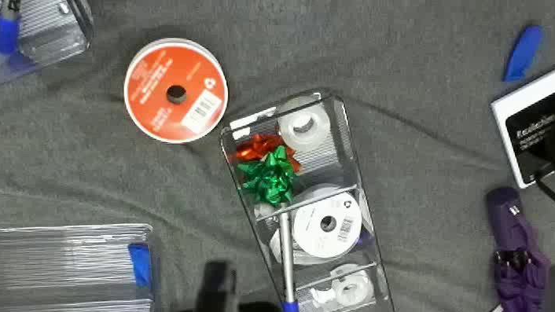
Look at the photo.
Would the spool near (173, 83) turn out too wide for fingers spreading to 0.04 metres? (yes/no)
yes
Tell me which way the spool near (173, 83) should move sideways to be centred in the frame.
right
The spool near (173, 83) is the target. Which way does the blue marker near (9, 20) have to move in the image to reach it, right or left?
right
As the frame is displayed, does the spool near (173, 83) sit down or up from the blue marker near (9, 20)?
down
